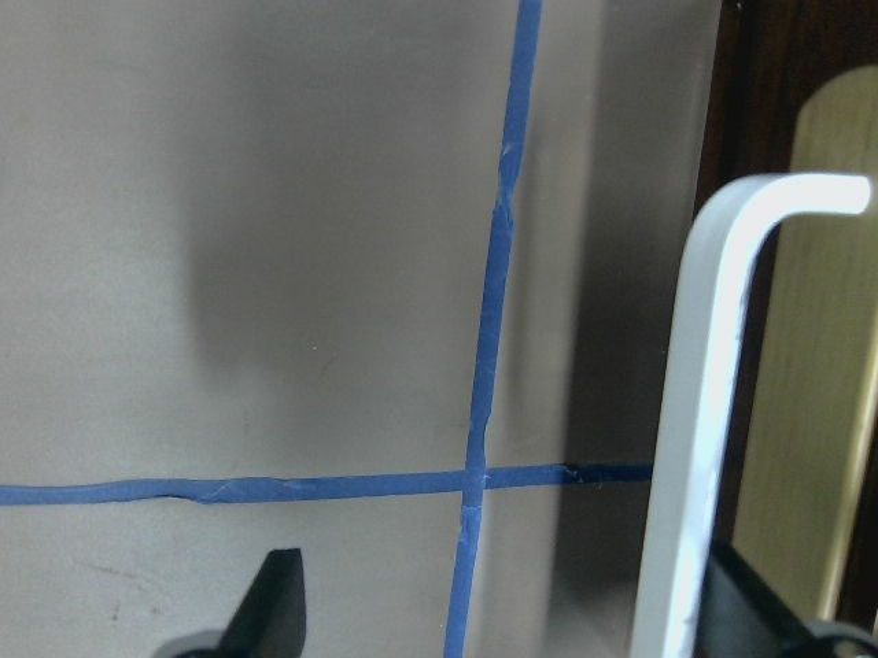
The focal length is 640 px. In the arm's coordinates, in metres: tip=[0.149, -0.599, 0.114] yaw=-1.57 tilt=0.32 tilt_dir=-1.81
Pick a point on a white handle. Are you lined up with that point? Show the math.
White handle: pixel (736, 220)
Going straight down, the gripper lands at: (387, 416)
Offset right in the picture ≈ 0.077 m
Offset up in the picture ≈ 0.082 m
Picture right, in the arm's axes = (cos(yaw), sin(yaw)) = (cos(-1.57), sin(-1.57)) = (0.001, -1.000)
Picture up, in the arm's axes = (-sin(yaw), cos(yaw)) = (1.000, 0.001)
Move = offset right × picture right + offset up × picture up = 0.077 × (0.001, -1.000) + 0.082 × (1.000, 0.001) = (0.082, -0.077) m
Target = tip + move = (0.149, -0.599) + (0.082, -0.077) = (0.231, -0.676) m
Distance to move = √(0.082² + (-0.077)²) = 0.112 m
Lined up (within 0.02 m)? 0.112 ≥ 0.02, so no
